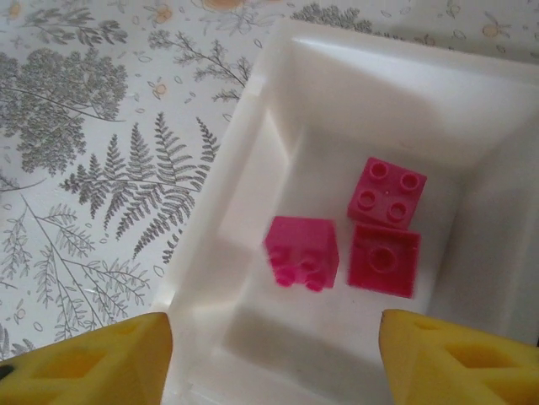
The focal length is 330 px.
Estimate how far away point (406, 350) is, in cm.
7.7
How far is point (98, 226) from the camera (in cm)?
22.1
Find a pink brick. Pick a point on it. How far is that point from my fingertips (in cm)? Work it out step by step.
Where the fingertips would meet: pixel (276, 327), depth ≈ 9.3 cm
Pink brick: pixel (301, 249), depth ≈ 15.5 cm
Forward = object depth − fingertip depth = 15.5 − 9.3 = 6.2 cm
Right of the fingertips ≈ 1.3 cm
Down from the fingertips ≈ -1.4 cm
Distance = √(forward² + right² + down²) = √(6.2² + 1.3² + (-1.4)²) = 6.5 cm
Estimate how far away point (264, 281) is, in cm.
19.1
